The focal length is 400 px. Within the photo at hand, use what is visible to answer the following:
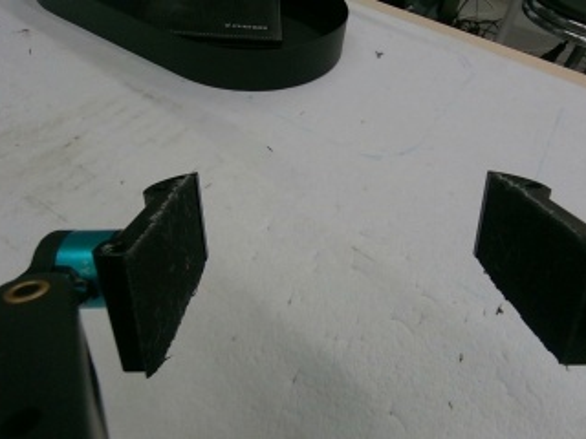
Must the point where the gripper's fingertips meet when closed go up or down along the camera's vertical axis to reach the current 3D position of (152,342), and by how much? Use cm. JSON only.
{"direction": "down", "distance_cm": 1.9}

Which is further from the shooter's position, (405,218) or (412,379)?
(405,218)

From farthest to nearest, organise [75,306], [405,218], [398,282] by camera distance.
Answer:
[405,218] > [398,282] > [75,306]

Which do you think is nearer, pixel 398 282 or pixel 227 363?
pixel 227 363

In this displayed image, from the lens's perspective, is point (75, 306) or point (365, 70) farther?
point (365, 70)

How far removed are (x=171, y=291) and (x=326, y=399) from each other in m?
0.082

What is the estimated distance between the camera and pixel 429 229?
0.202 metres

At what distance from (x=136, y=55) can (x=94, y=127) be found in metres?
0.086

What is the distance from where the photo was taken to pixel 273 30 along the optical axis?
0.306 metres

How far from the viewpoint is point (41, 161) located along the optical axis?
0.217m

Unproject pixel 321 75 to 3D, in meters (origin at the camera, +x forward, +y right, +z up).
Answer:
(0.293, 0.021, 0.106)

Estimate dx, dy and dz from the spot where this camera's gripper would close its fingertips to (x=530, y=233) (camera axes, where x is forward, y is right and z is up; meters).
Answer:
(-0.025, 0.040, 0.003)

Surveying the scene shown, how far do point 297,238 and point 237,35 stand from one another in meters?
0.185

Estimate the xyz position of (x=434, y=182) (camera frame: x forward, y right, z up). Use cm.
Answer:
(22.6, 8.2, 2.2)

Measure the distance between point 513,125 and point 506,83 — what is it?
0.060m

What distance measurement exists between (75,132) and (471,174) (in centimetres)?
23.3

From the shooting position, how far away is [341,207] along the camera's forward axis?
0.209m

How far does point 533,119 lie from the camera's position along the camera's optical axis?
0.276m

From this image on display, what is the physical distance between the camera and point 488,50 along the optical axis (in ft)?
1.125

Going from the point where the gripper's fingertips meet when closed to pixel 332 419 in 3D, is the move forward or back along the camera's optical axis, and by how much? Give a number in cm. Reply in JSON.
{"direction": "forward", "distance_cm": 2.9}

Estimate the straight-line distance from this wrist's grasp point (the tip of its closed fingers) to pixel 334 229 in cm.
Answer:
8.7

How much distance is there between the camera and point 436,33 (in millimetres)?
358

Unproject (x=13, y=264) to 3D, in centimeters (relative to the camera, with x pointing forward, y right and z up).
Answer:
(17.5, -12.0, -1.9)

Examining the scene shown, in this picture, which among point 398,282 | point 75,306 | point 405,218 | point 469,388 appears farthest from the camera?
point 405,218

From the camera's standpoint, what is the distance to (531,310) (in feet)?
0.287

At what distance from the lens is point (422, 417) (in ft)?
0.468

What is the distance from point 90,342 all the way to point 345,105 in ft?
0.674
